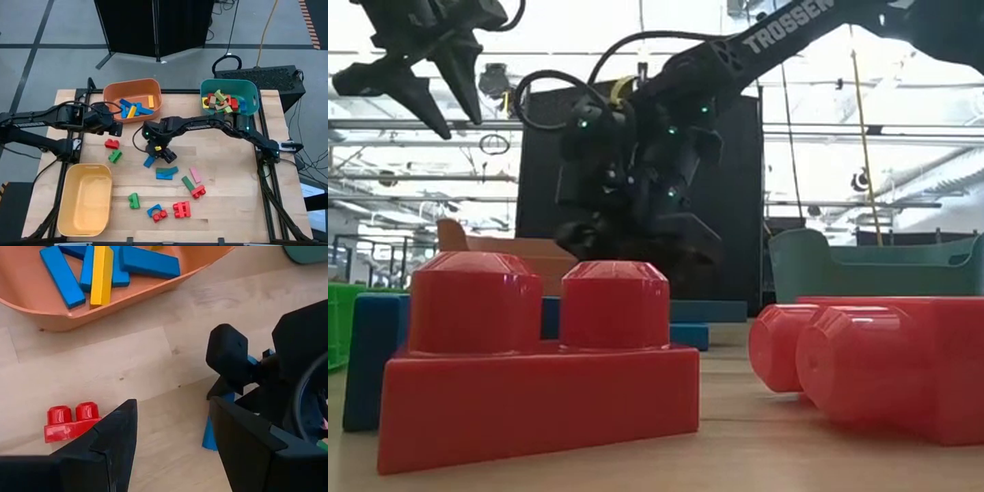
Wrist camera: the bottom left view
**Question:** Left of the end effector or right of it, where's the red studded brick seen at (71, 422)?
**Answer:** Left for the red studded brick seen at (71, 422).

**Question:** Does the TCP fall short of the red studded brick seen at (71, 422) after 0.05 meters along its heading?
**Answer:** yep

